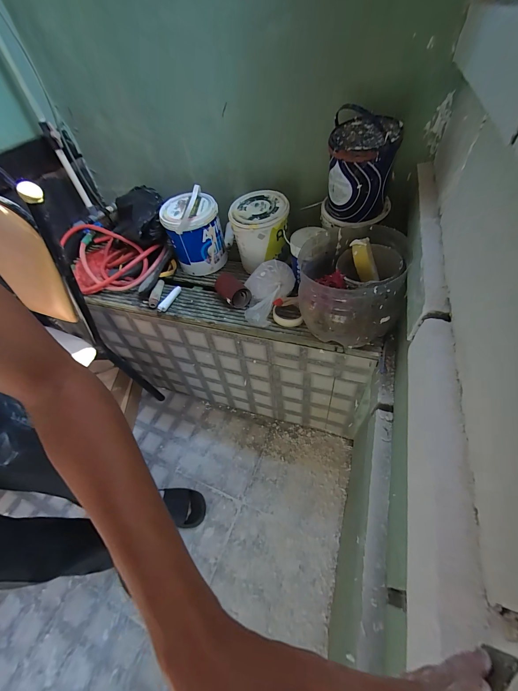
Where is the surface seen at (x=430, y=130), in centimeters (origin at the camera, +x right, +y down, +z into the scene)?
(38.9, -48.6, 62.7)

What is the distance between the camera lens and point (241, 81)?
24.15 inches

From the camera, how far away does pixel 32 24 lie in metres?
0.744

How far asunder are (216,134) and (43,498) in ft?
4.456

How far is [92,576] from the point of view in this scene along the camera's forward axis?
0.858m

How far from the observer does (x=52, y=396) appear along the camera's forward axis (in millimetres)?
243

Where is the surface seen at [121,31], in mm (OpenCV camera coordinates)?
(-344, -785, 694)

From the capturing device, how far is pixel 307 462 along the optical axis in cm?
103.0

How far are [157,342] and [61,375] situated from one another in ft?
2.420

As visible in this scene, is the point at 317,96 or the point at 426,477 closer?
the point at 426,477

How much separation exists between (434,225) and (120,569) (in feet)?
2.211

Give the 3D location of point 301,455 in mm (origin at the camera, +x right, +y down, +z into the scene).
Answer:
(157, 409, 1033)

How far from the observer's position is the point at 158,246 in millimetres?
893

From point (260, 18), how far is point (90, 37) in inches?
25.96

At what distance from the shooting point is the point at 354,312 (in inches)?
22.39

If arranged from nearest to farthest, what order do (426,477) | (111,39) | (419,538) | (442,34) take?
1. (419,538)
2. (426,477)
3. (442,34)
4. (111,39)

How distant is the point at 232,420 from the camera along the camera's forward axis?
1.148 m

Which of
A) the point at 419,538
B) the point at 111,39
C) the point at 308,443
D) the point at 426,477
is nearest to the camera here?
the point at 419,538

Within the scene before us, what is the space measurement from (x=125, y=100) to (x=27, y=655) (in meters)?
1.597

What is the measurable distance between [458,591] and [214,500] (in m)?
0.886

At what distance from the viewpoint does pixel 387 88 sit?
0.621m

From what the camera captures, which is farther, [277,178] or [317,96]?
[277,178]

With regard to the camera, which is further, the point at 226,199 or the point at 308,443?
the point at 308,443
